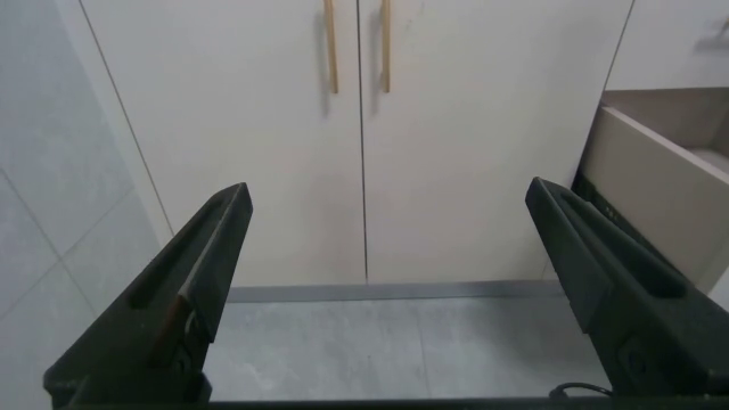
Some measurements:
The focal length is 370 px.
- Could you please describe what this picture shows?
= Two dark gripper fingers reach into view in front of a white cabinet with closed double doors, with an open drawer on the right and a grey tiled floor below.
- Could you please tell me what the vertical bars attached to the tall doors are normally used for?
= Pulling the doors open
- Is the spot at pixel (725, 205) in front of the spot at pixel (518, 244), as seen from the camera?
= yes
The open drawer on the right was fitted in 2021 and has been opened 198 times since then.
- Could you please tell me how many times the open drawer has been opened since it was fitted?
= The drawer has been opened 198 times since it was fitted.
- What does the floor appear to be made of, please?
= The floor appears to be made of grey tiles.
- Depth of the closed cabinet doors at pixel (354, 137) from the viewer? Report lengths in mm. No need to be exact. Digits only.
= 664
